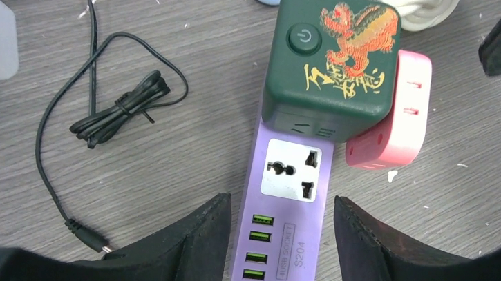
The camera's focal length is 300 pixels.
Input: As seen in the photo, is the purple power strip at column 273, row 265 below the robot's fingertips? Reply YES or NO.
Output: YES.
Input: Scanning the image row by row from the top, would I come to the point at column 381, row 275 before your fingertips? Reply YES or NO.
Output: NO.
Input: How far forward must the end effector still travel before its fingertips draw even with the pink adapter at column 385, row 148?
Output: That'd be 1.2 cm.
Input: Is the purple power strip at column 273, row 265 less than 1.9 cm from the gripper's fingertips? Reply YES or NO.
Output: NO
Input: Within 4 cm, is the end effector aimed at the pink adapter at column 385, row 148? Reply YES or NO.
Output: NO
